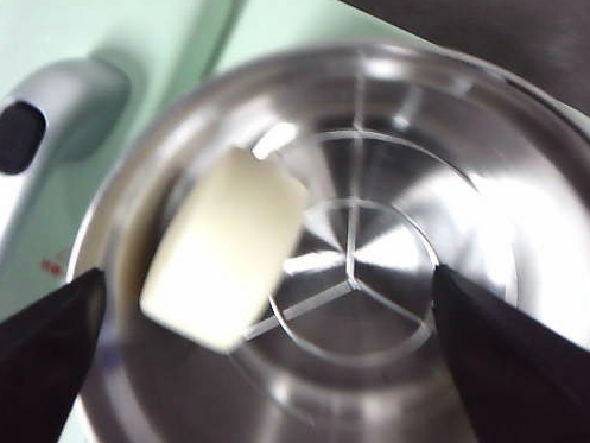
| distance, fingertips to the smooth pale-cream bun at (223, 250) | 3.1 centimeters |
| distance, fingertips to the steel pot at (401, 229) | 7.5 centimeters |
